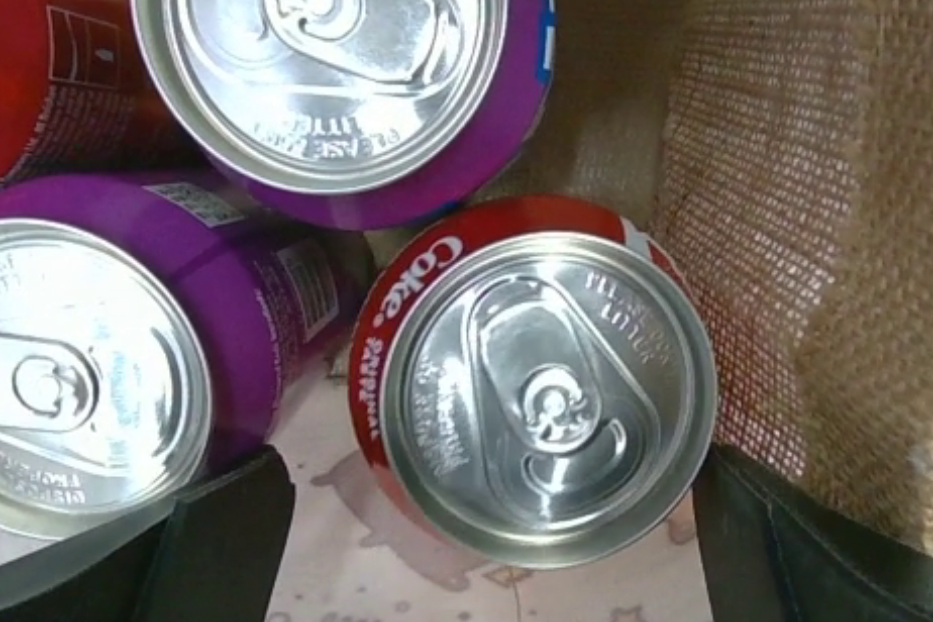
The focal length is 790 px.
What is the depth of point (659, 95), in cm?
21.9
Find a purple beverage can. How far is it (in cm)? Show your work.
Position in the image: (344, 25)
Endpoints: (142, 49), (552, 49)
Size in pixels = 552 - 142 = 410 px
True size ≈ 5.9 cm
Distance = focal length * true size / size in pixels = 790 * 5.9 / 410 = 11.4 cm
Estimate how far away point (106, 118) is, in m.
0.151
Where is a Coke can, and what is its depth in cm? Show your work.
Position in the image: (532, 382)
Endpoints: (445, 220), (617, 549)
Size in pixels = sqrt((617 - 445)^2 + (549 - 220)^2) = 371 px
True size ≈ 5.8 cm
Distance = focal length * true size / size in pixels = 790 * 5.8 / 371 = 12.4 cm
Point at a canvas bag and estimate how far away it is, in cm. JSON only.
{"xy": [693, 79], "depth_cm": 19.3}
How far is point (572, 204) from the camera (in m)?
0.126
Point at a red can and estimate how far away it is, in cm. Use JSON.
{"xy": [11, 79], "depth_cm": 12.3}
